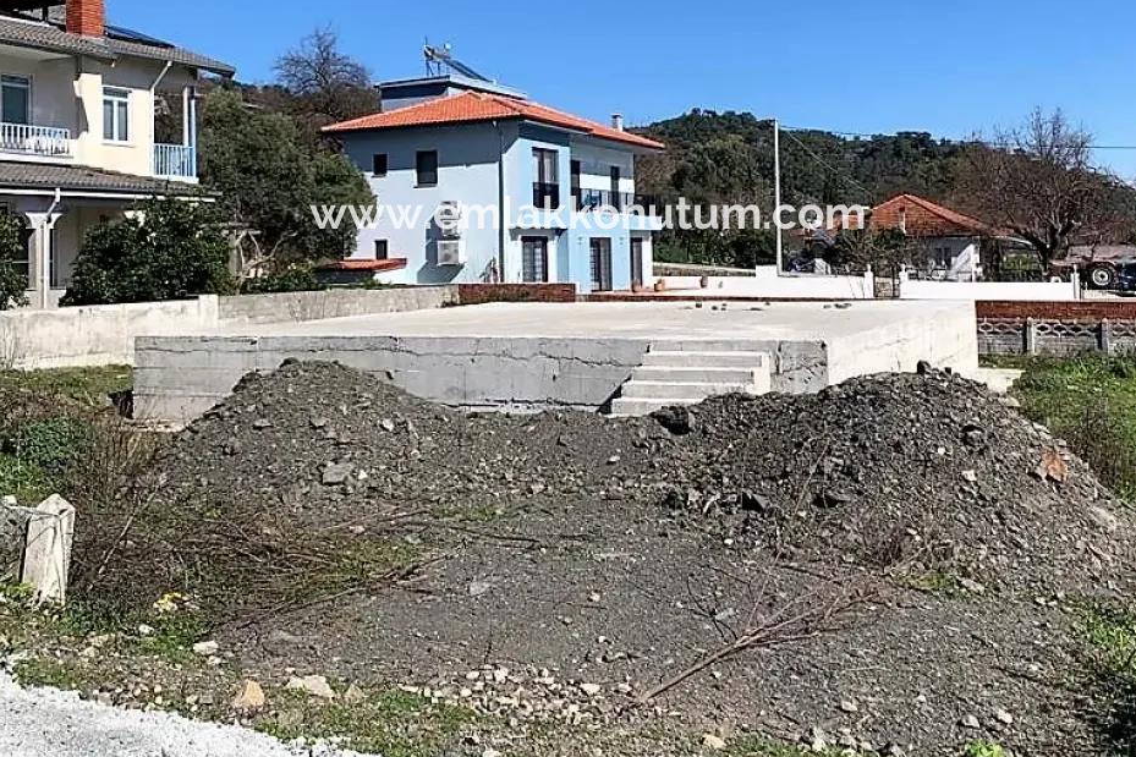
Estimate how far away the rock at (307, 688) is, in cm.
458.6
